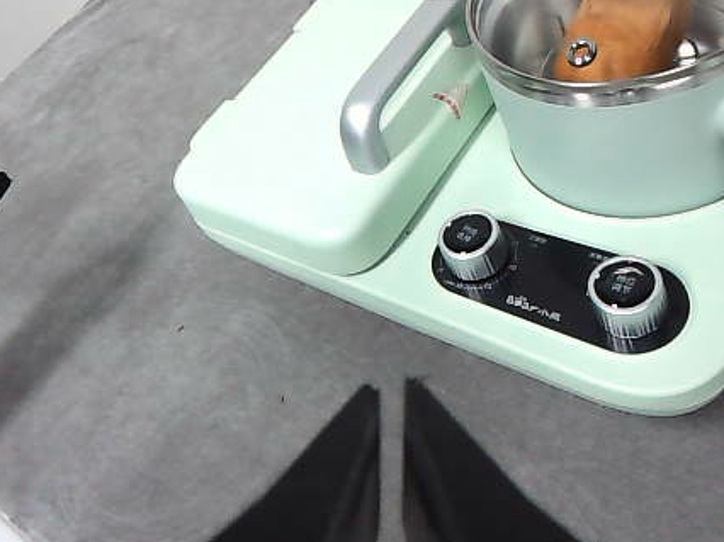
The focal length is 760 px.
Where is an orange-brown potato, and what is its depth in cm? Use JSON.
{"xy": [636, 19], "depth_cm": 36.1}
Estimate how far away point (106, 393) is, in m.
0.518
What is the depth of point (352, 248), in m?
0.417
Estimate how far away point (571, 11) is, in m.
0.398
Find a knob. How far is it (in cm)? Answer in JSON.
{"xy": [473, 245], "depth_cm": 39.1}
